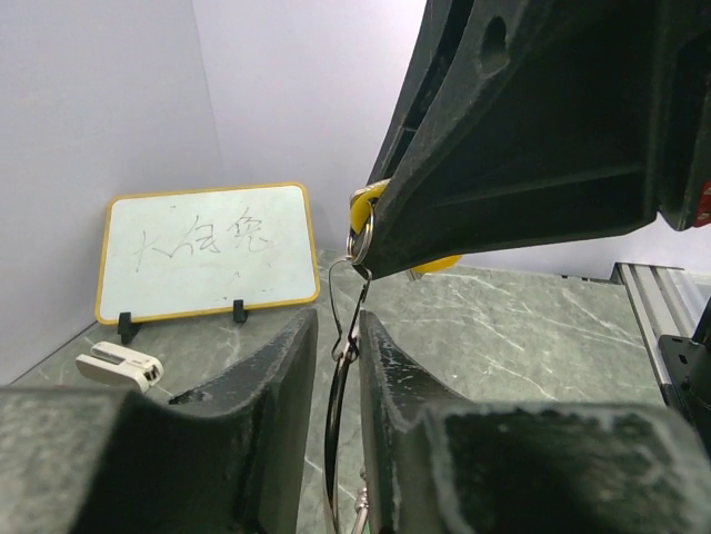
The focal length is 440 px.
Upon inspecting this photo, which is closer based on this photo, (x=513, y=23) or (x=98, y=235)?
(x=513, y=23)

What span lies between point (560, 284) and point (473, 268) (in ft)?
0.426

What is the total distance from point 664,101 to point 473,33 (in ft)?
0.121

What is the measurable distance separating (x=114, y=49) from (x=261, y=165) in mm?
290

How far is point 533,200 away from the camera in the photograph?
0.116 m

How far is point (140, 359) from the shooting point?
50.1cm

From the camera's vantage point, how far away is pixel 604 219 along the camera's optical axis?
0.109 meters

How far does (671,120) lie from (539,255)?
0.686m

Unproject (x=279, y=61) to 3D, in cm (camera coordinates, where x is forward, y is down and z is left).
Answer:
(71.3, -34.3, 12.4)

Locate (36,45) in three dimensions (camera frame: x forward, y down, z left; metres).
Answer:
(0.514, -0.268, 0.380)

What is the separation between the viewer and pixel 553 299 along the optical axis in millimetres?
611

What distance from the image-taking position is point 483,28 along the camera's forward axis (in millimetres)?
74

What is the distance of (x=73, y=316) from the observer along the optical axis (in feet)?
2.033

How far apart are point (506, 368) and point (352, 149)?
0.439 metres

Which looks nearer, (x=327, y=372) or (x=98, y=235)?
(x=327, y=372)

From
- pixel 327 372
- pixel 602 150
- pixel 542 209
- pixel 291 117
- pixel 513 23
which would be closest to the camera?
pixel 513 23

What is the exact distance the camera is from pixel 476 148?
9.8 centimetres

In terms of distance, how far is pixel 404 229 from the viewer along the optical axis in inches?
4.69

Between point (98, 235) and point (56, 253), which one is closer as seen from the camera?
point (56, 253)

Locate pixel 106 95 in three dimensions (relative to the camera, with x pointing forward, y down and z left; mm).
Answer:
(607, -246, 350)

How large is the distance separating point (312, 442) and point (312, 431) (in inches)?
0.49

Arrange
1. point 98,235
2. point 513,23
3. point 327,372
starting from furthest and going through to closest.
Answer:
point 98,235 → point 327,372 → point 513,23

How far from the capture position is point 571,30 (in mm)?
73
